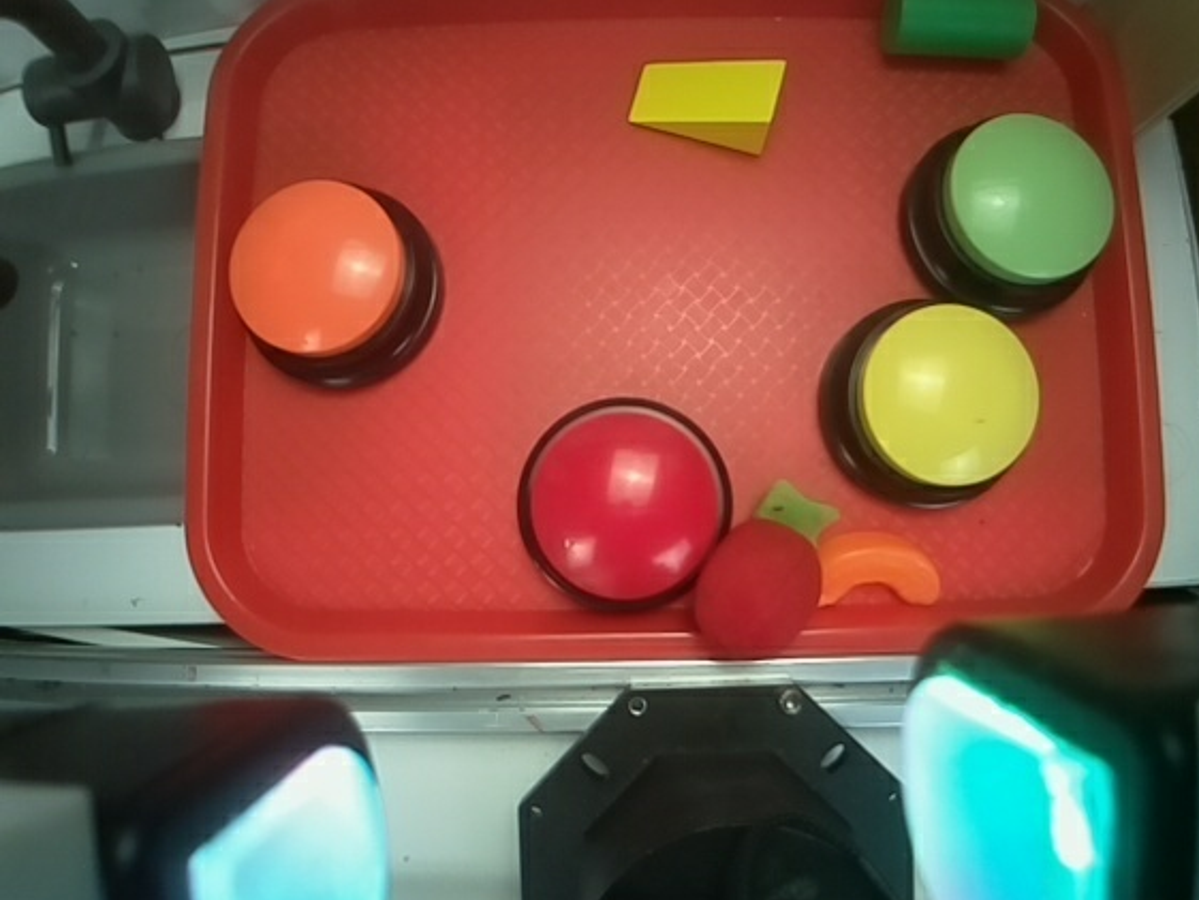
Can you estimate how wide the yellow button @ column 947, row 388 actually is?
=> 71 mm
